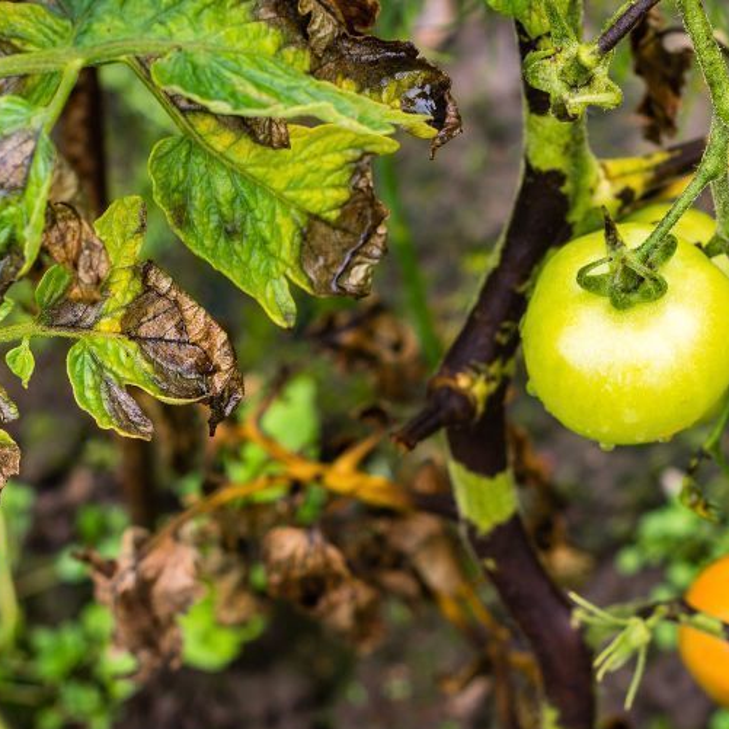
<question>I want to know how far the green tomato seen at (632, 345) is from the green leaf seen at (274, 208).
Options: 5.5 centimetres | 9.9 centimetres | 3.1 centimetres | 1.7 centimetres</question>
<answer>9.9 centimetres</answer>
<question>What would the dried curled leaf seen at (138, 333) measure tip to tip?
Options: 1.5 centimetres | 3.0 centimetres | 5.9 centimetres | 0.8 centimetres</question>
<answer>5.9 centimetres</answer>
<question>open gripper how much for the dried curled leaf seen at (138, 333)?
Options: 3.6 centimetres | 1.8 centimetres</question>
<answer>3.6 centimetres</answer>
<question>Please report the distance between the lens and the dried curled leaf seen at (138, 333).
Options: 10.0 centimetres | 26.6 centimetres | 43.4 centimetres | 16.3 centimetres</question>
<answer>43.4 centimetres</answer>
